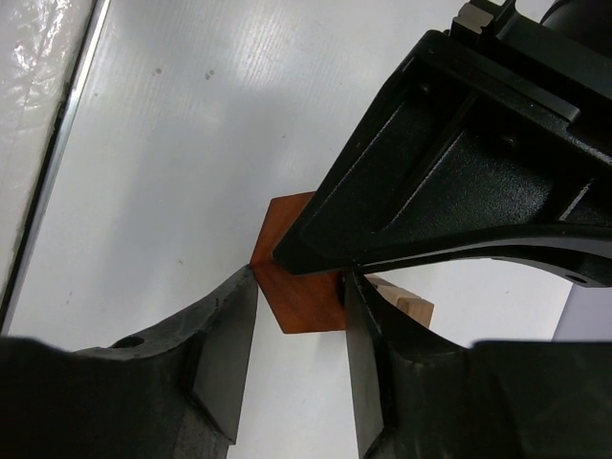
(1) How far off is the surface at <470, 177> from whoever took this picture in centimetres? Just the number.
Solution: 11.3
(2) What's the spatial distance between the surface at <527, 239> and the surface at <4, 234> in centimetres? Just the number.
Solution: 33.7
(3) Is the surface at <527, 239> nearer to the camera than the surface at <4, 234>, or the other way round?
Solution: surface at <527, 239>
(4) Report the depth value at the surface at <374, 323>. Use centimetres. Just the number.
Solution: 8.8
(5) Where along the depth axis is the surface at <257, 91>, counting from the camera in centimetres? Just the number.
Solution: 33.7
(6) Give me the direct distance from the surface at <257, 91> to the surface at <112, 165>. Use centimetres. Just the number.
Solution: 13.8
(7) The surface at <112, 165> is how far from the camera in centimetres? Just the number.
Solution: 30.0
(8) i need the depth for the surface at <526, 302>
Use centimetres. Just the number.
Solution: 54.8
